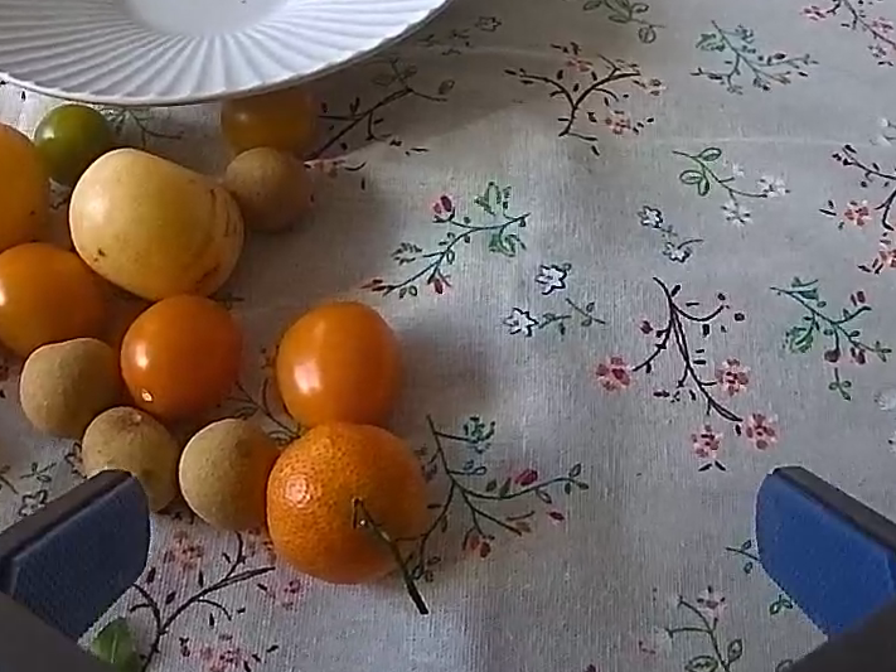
To spot the fruits near the end of an edge-to-edge sweep of the photo, should the sweep begin at the right or left edge? Return JSON.
Answer:
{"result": "right"}
If a plate must go to the right of both the pebbly-skinned mandarin seen at (344,501) and the fruits in the image, which one must it go beside, the pebbly-skinned mandarin seen at (344,501) or the fruits? Return JSON.
Answer:
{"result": "the pebbly-skinned mandarin"}
If each object's y is its pixel distance from the top edge of the image, which is farther from zero, the fruits or the pebbly-skinned mandarin seen at (344,501)? Return JSON.
Answer:
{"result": "the pebbly-skinned mandarin"}
